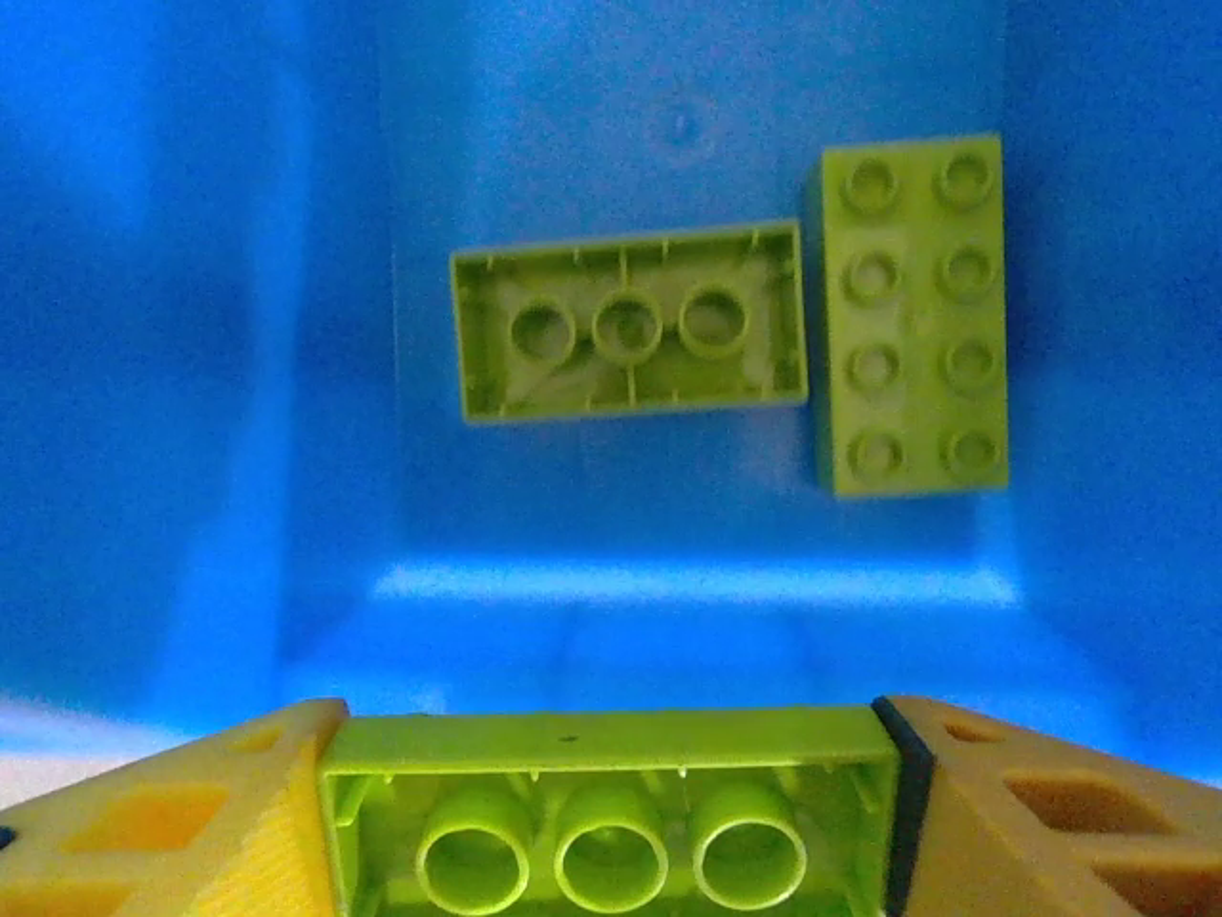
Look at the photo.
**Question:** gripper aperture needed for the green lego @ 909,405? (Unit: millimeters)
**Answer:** 31 mm

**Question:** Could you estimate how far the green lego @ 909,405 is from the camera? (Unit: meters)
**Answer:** 0.136 m

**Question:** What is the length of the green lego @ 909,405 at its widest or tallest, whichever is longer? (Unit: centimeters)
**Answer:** 6.3 cm

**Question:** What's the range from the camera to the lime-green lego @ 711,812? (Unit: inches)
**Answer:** 3.2 in

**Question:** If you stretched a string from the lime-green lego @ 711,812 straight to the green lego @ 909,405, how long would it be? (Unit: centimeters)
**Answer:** 8.6 cm

